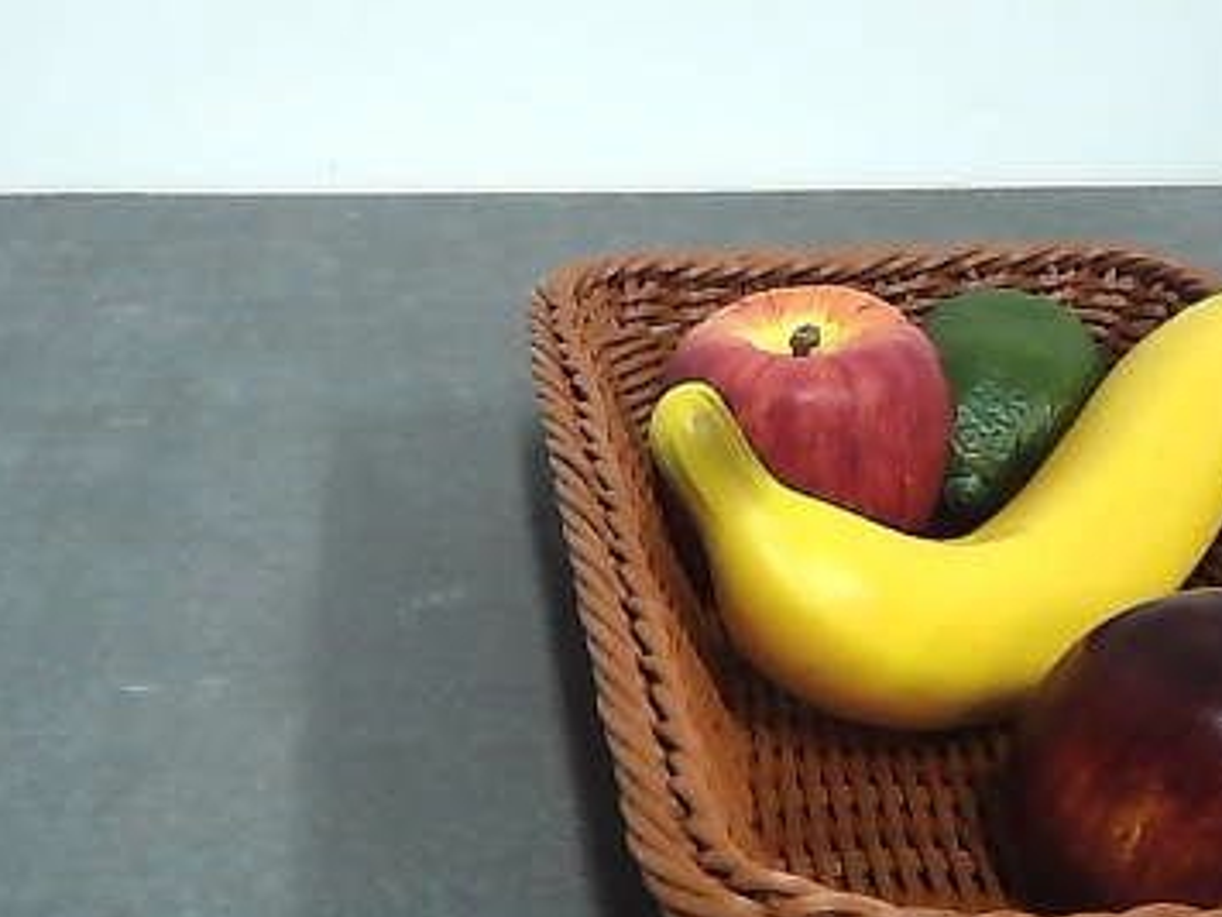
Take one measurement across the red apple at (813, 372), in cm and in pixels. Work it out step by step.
Real size ~ 6.4 cm
Edge pixels: (732, 305), (941, 478)
Size in the image = sqrt((941 - 732)**2 + (478 - 305)**2) = 271 px
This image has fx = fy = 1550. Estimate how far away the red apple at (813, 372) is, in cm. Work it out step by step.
Distance = focal length * real size / size in the image = 1550 * 6.4 / 271 = 36.6 cm
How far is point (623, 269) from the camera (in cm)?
44.3
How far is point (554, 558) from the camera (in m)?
0.42
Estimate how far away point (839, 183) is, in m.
0.71
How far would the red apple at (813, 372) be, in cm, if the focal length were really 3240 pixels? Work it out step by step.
Distance = focal length * real size / size in the image = 3240 * 6.4 / 271 = 76.5 cm
